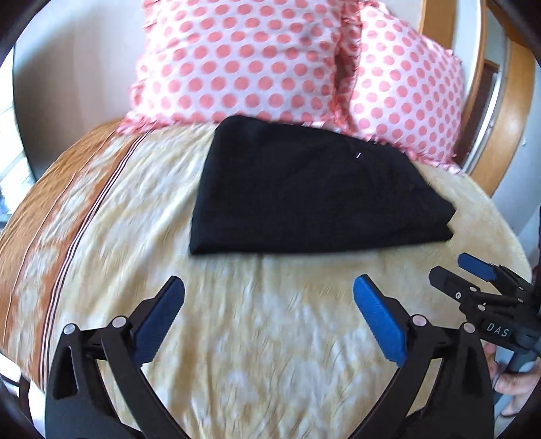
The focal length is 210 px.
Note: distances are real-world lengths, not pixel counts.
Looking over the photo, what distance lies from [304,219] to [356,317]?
0.10 meters

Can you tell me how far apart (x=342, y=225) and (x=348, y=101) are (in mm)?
378

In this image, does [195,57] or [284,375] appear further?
[195,57]

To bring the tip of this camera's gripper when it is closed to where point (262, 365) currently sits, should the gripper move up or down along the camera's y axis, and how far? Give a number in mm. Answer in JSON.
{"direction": "down", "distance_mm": 58}

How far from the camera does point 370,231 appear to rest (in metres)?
0.20

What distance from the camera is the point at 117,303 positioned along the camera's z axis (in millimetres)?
117

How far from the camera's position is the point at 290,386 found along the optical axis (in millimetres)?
101

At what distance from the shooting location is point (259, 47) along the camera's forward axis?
11.47 inches

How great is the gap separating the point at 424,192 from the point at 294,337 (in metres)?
0.25

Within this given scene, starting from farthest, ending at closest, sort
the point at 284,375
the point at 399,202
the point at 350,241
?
the point at 399,202 → the point at 350,241 → the point at 284,375

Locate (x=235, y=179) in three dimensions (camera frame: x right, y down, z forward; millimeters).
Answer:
(-36, -44, 215)

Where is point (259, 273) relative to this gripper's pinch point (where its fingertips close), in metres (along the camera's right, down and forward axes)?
(-0.008, 0.006, 0.030)

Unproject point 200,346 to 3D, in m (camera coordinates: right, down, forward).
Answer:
(-0.046, 0.082, 0.113)

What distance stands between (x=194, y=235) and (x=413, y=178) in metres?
0.29

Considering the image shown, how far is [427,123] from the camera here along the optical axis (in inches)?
14.20

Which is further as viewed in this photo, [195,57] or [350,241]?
[195,57]

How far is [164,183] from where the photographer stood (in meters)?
0.22

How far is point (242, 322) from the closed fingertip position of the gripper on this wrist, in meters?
0.04

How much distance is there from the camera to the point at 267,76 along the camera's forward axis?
0.33 metres

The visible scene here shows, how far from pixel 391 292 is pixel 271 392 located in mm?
131

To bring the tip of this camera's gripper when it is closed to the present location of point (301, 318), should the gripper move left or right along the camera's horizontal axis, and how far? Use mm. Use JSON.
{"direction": "right", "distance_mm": 23}

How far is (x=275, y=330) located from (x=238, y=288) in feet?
0.14

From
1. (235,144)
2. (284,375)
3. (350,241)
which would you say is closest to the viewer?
(284,375)

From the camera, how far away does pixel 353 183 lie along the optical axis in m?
0.24

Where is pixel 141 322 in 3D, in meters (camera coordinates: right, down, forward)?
(-0.051, 0.040, 0.064)

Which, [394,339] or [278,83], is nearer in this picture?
[394,339]

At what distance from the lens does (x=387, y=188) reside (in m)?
0.24
